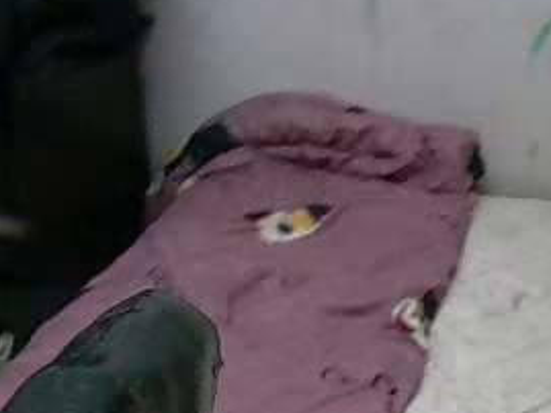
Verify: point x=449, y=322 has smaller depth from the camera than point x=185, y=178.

yep

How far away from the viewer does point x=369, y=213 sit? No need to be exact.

1.2 m

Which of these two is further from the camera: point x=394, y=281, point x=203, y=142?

point x=203, y=142

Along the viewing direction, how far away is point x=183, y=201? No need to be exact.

1.3 m

